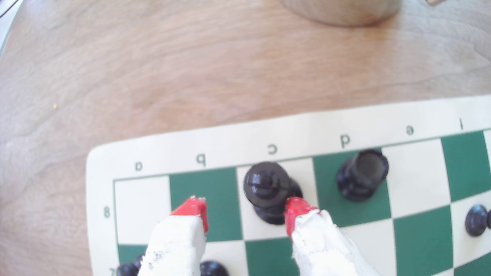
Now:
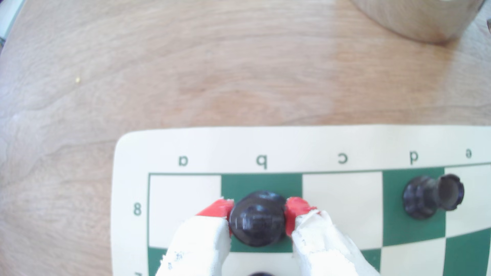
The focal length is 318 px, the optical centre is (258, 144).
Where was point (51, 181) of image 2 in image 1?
[40, 195]
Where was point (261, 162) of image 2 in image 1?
[201, 161]
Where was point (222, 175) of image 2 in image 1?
[170, 175]
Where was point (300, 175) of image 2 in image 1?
[234, 168]
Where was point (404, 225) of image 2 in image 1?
[342, 206]
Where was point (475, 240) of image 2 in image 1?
[430, 217]
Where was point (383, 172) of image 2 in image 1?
[314, 157]
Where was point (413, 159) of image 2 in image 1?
[345, 142]
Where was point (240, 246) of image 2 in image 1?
hidden
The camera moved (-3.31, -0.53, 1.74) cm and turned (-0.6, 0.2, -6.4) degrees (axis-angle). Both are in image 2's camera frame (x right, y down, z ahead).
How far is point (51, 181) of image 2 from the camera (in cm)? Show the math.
Match in image 1: (40, 195)
Lens distortion: too large to triangulate
Depth ≈ 15.9 cm
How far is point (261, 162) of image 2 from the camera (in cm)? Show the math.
Match in image 1: (201, 161)
Lens distortion: small
With the camera's turn undone = (201, 161) rotated by (0.6, -0.2, 6.4) degrees = (199, 151)
Disparity in x = 199 - 261 = -62 px
Pixels from centre = 199 - 258 = -59 px
Depth = (focal length * move right - pixels from centre * move ahead) / disparity = (318 * (-3.31) - (-59) * 1.74) / (-62) = (-1052.58 - (-102.66)) / (-62) = -949.92 / (-62) = 15.3 cm
